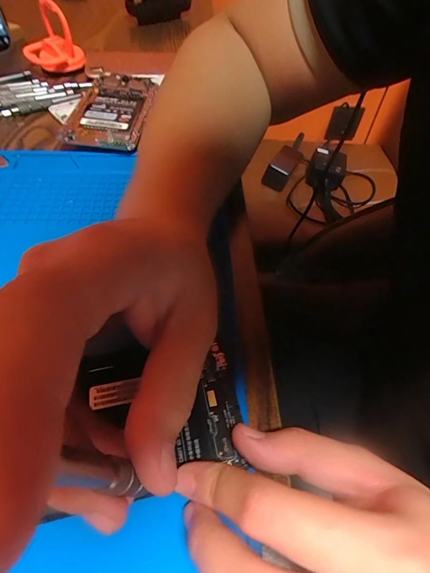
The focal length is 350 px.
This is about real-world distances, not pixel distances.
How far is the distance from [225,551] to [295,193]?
2.545ft

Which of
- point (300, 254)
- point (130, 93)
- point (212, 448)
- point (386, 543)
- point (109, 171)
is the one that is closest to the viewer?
point (386, 543)

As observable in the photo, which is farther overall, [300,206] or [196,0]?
[300,206]

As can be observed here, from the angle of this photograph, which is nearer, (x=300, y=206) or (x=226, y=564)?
(x=226, y=564)

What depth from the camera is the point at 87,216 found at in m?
0.270

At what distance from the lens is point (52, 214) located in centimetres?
26.9

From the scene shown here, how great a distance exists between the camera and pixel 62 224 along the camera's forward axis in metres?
0.265

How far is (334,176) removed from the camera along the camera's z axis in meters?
0.795

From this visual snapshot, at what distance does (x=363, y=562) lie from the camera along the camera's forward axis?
0.347 ft

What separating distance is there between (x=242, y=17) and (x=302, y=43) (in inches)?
2.41

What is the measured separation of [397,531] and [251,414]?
8.2cm

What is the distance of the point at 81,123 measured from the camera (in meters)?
0.328

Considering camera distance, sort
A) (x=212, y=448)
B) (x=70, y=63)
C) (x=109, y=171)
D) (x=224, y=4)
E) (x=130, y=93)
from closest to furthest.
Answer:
(x=212, y=448)
(x=109, y=171)
(x=130, y=93)
(x=70, y=63)
(x=224, y=4)

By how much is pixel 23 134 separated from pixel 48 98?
0.213ft

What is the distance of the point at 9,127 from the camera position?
0.357m

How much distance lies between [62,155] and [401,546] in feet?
1.156

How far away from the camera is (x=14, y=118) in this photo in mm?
364

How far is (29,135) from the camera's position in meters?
0.347

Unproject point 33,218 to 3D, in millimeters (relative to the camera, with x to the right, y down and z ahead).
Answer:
(-139, -52, 266)

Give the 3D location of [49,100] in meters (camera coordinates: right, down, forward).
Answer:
(-0.180, -0.203, 0.377)

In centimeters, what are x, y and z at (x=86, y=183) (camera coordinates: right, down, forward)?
(-10.9, -8.8, 29.4)

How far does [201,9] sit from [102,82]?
0.370 metres

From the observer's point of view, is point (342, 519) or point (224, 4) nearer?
point (342, 519)
